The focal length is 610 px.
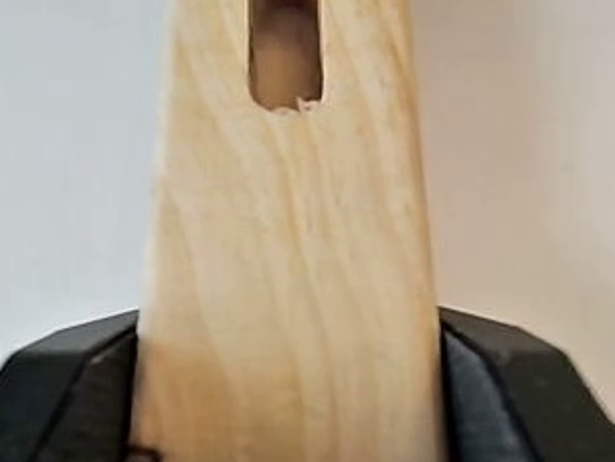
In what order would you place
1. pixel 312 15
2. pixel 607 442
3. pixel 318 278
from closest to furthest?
pixel 607 442
pixel 318 278
pixel 312 15

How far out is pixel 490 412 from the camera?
2.60 inches

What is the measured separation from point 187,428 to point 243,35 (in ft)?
0.198

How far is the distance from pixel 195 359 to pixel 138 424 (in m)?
0.010

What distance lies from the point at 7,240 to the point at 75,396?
2.11 inches

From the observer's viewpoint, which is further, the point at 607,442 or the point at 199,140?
the point at 199,140

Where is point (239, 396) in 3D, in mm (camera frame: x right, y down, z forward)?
(-8, 21, 75)

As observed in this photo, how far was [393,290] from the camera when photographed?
8.1 cm

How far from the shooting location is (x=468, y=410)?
7.2 cm

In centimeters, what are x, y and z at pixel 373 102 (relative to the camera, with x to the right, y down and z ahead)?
(1.0, -1.9, 9.4)

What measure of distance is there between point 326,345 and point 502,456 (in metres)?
0.025

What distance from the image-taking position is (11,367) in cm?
6.6

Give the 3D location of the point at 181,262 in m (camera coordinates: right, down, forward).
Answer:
(-0.017, 0.004, 0.082)

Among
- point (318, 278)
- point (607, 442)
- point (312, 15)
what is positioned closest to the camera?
point (607, 442)

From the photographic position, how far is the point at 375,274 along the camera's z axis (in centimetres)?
8.2

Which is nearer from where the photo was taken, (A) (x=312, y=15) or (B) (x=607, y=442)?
(B) (x=607, y=442)

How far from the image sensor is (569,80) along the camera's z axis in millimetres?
126

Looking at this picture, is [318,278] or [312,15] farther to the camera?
[312,15]

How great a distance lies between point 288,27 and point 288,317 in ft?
0.172

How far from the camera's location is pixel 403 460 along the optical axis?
7.3 centimetres

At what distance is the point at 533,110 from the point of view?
122 millimetres

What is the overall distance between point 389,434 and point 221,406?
2.1cm

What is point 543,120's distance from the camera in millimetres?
121
